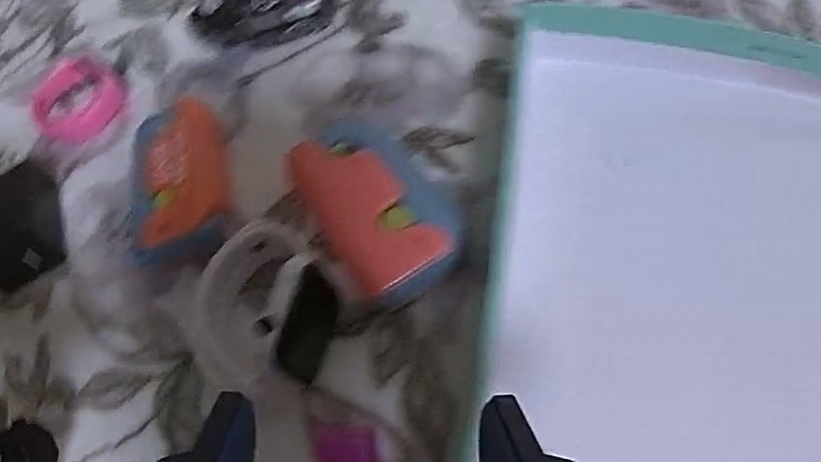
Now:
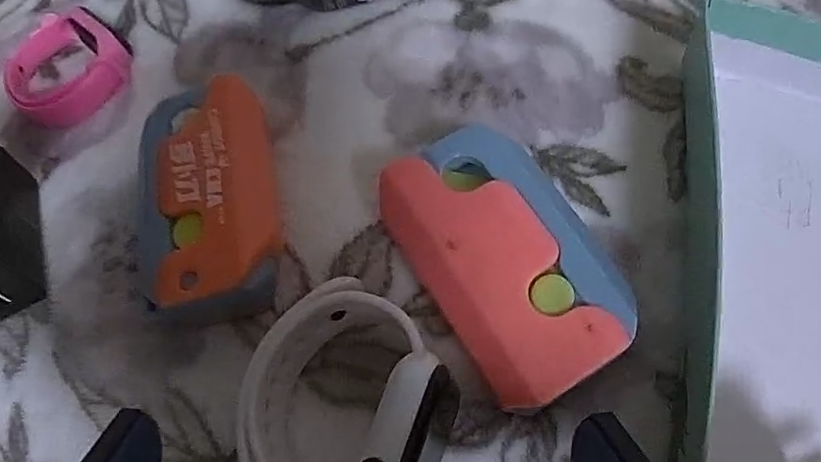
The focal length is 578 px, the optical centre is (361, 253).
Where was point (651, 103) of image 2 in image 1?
[498, 91]
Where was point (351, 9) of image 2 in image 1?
[284, 45]
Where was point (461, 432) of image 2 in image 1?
[344, 325]
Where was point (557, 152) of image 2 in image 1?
[421, 133]
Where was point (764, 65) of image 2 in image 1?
[591, 50]
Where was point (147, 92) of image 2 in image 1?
[138, 114]
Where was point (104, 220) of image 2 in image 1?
[109, 204]
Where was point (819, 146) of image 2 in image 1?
[644, 107]
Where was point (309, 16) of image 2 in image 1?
[254, 52]
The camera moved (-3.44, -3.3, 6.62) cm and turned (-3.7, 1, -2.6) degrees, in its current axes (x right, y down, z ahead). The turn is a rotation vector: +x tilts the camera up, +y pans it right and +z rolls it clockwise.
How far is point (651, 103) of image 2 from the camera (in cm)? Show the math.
Match in image 1: (498, 91)
Lens distortion: too large to triangulate
Depth ~ 16.1 cm
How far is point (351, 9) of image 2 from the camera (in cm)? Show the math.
Match in image 1: (284, 45)
Lens distortion: too large to triangulate
Depth ~ 19.5 cm
